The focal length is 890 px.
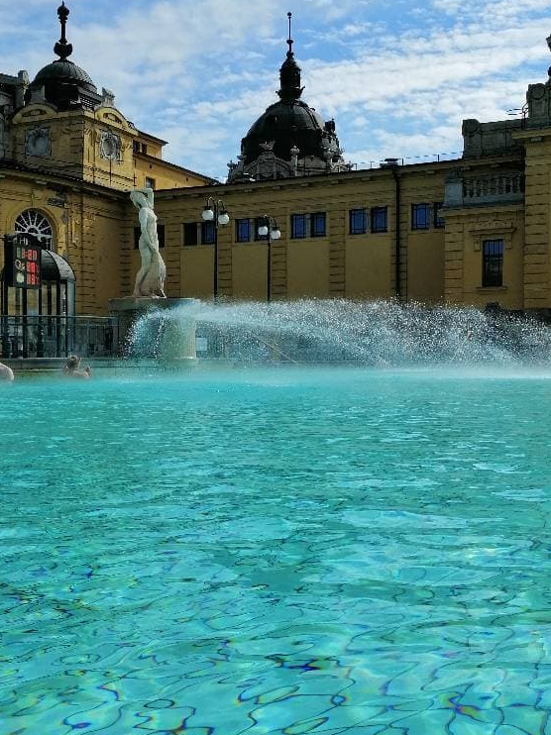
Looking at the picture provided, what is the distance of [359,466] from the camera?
26.2 feet

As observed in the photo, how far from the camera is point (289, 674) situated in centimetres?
335

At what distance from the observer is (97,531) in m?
5.55

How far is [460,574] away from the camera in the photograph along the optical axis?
4561 mm

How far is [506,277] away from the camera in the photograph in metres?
40.3

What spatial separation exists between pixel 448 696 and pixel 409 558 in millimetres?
1766

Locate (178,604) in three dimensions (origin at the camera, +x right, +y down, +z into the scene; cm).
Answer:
(-45, 111, 414)

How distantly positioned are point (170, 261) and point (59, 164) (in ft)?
26.9

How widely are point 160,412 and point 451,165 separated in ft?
112

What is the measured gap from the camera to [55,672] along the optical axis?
11.1ft

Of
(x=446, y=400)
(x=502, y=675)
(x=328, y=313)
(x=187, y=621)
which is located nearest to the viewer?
(x=502, y=675)

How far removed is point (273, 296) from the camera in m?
49.3

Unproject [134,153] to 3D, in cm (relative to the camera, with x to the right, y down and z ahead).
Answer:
(-891, -1352, 5632)

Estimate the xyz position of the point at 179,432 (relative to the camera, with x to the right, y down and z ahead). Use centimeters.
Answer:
(-118, 80, 1095)

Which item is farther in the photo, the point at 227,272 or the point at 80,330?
the point at 227,272

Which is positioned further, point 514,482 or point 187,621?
point 514,482

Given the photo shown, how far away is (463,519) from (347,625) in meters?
2.11

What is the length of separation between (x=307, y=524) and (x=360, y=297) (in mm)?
42017

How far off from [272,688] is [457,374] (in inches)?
897

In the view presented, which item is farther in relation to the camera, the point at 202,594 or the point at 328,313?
the point at 328,313

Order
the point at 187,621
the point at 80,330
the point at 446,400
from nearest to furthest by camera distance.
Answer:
1. the point at 187,621
2. the point at 446,400
3. the point at 80,330

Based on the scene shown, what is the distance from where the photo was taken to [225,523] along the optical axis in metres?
5.74

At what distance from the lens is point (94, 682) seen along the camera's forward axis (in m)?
3.27
